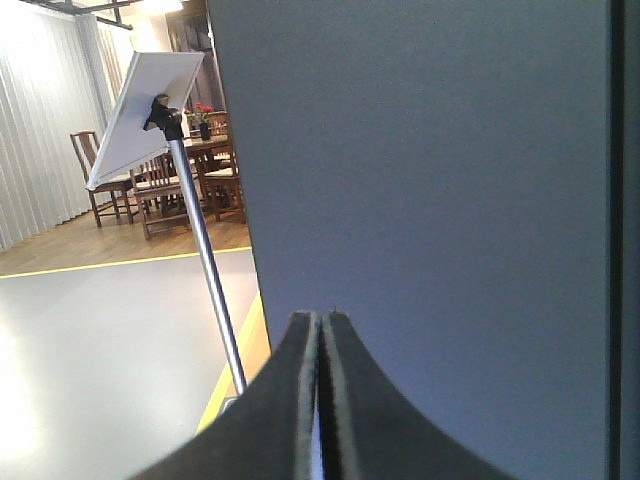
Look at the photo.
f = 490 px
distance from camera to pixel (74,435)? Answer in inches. about 72.1 in
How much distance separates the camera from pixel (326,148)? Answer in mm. about 509 mm
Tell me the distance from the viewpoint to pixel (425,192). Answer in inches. about 20.4 in
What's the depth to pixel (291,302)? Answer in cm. about 55.5 cm
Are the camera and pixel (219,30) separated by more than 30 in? no
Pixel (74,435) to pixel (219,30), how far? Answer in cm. about 185.0 cm
